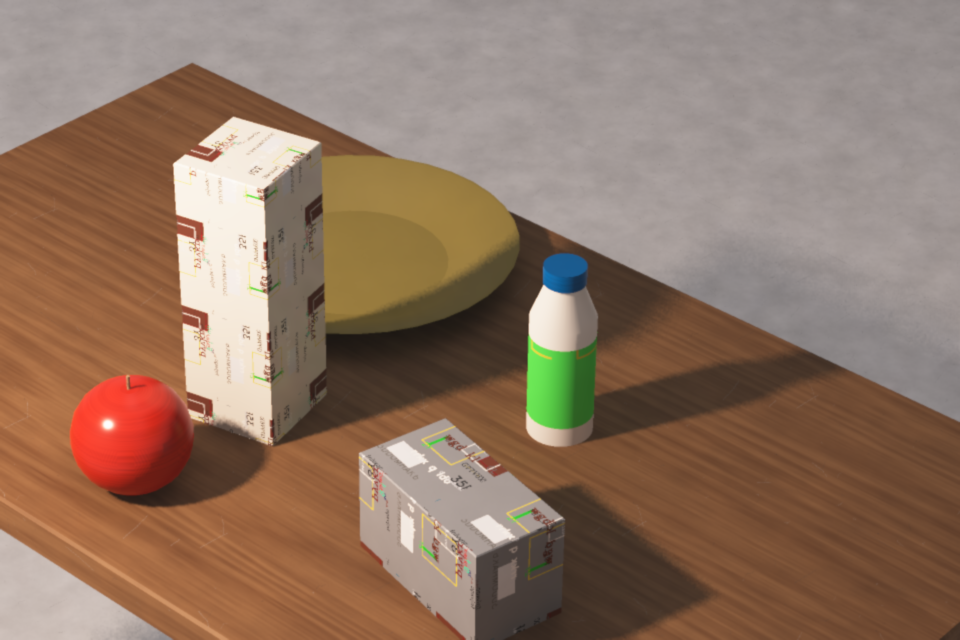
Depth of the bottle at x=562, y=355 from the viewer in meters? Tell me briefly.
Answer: In camera coordinates, the bottle at x=562, y=355 has a depth of 1.84 m.
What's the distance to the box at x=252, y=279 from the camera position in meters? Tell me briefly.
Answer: The distance between the lens and the box at x=252, y=279 is 1.81 m.
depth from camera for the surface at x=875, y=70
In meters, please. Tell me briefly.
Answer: From the lens, the surface at x=875, y=70 is about 4.10 m away.
